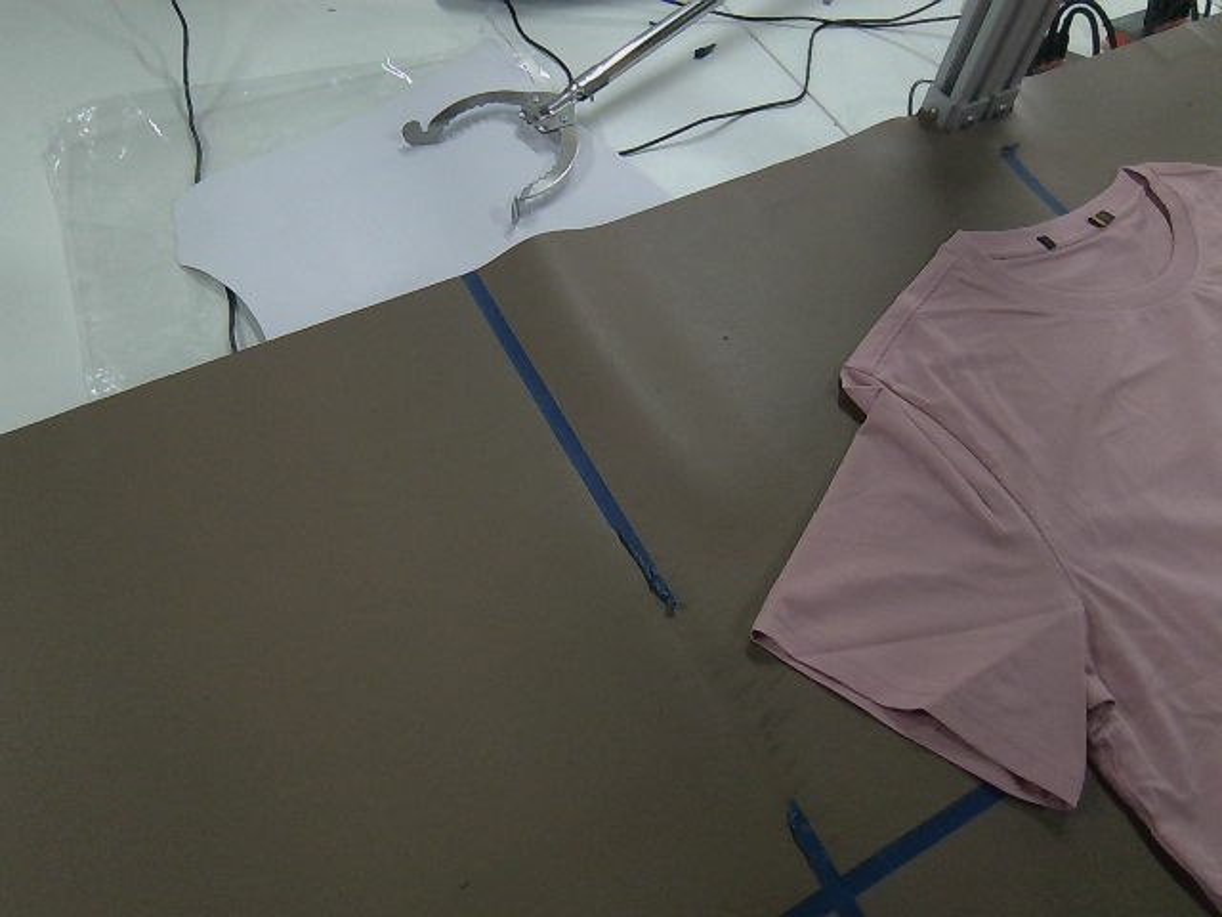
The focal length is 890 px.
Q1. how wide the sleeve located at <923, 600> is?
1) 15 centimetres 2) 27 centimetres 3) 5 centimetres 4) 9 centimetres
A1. 1

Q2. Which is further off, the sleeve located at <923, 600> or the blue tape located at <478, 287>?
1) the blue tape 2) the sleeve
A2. 1

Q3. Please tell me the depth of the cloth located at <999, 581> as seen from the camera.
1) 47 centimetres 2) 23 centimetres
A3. 1

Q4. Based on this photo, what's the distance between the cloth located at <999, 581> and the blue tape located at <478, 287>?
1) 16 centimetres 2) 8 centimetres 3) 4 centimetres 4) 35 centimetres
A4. 4

